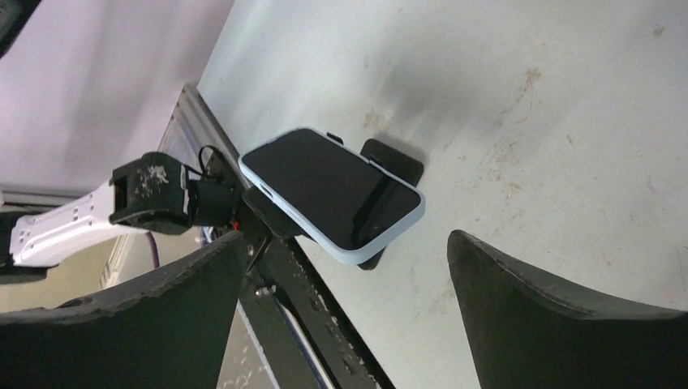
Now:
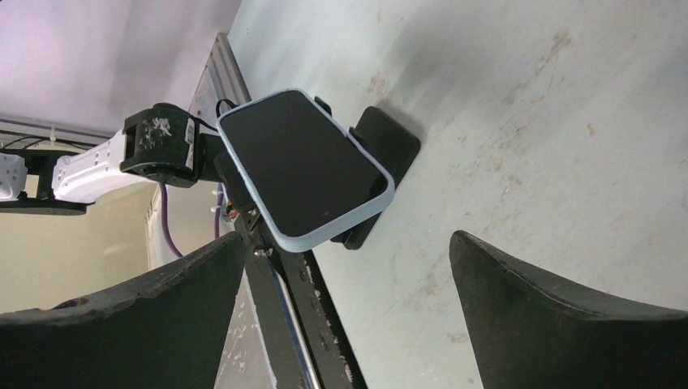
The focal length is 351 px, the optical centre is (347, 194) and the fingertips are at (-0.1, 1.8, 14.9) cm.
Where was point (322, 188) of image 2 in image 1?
[363, 208]
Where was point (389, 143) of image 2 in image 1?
[393, 168]
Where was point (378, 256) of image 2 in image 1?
[396, 271]
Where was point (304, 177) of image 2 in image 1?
[343, 200]
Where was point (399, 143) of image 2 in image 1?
[403, 167]
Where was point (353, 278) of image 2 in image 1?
[372, 297]
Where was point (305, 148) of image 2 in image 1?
[335, 176]
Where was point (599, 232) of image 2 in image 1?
[591, 216]
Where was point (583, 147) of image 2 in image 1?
[566, 153]
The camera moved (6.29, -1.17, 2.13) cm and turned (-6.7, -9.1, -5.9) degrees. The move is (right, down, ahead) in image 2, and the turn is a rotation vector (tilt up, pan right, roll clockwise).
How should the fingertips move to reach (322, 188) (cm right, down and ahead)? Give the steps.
In image 1: (363, 208)
Lens distortion: small
With the camera's turn undone = (363, 208) rotated by (6.7, 9.1, 5.9) degrees = (420, 171)
Parallax in x = 420 − 322 = 98 px
Pixels from centre = 420 − 347 = 73 px
Depth = (focal length × move right − pixels from centre × move ahead) / parallax = (351 × 6.29 − 73 × 2.13) / 98 = (2207.79 − 155.49) / 98 = 2052.3 / 98 = 20.9 cm
Right of the camera = (x − centre x) × depth / focal length = (322 − 347) × 20.9 / 351 = -1.5 cm
Down from the camera = (y − centre y) × depth / focal length = (188 − 194) × 20.9 / 351 = -0.4 cm
Offset = (right, down, depth) − fingertips = (-1.5, -0.4, 20.9) − (-0.1, 1.8, 14.9) = (-1.4, -2.2, 6.0) cm
Is that point where the fingertips would close? no
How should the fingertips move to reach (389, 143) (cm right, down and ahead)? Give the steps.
In image 1: (393, 168)
Lens distortion: small
With the camera's turn undone = (393, 168) rotated by (6.7, 9.1, 5.9) degrees = (457, 133)
Parallax in x = 457 − 389 = 68 px
Pixels from centre = 457 − 347 = 110 px
Depth = (focal length × move right − pixels from centre × move ahead) / parallax = (351 × 6.29 − 110 × 2.13) / 68 = (2207.79 − 234.3) / 68 = 1973.49 / 68 = 29.0 cm
Right of the camera = (x − centre x) × depth / focal length = (389 − 347) × 29.0 / 351 = 3.5 cm
Down from the camera = (y − centre y) × depth / focal length = (143 − 194) × 29.0 / 351 = -4.2 cm
Offset = (right, down, depth) − fingertips = (3.5, -4.2, 29.0) − (-0.1, 1.8, 14.9) = (3.6, -6.0, 14.1) cm
Is that point where the fingertips would close? no
